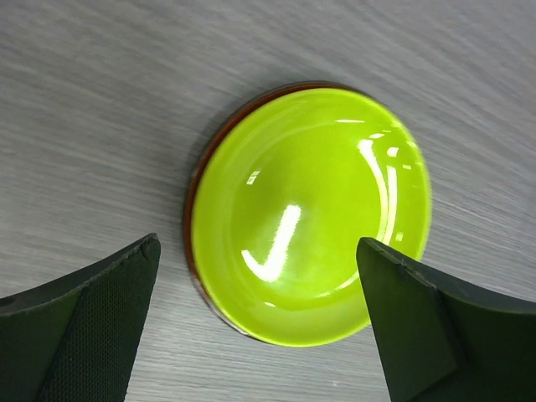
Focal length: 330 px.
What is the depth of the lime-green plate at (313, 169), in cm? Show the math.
Real size ≈ 15.0 cm
Edges: (223, 318), (385, 109)
Size in pixels = √((385 − 223)² + (318 − 109)²) = 264 px
Distance = focal length × real size / size in pixels = 330 × 15.0 / 264 = 18.8 cm
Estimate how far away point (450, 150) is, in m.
0.241
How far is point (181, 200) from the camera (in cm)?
18.4
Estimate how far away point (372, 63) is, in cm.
20.9
